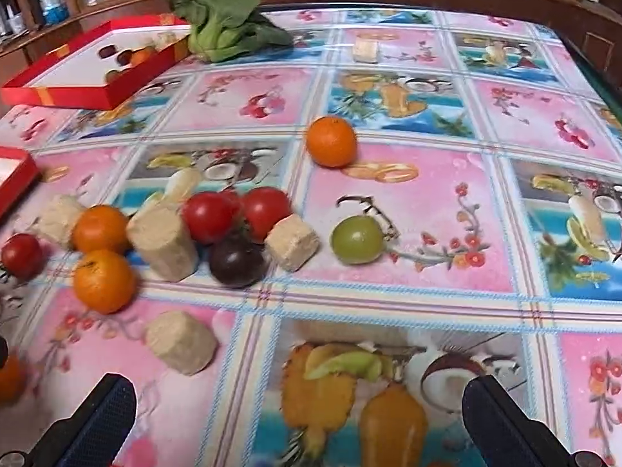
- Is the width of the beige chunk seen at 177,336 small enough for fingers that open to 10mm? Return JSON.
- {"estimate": false}
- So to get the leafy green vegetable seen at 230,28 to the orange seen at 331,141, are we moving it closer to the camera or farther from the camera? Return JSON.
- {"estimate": "closer"}
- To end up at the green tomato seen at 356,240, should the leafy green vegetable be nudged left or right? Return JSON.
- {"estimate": "right"}
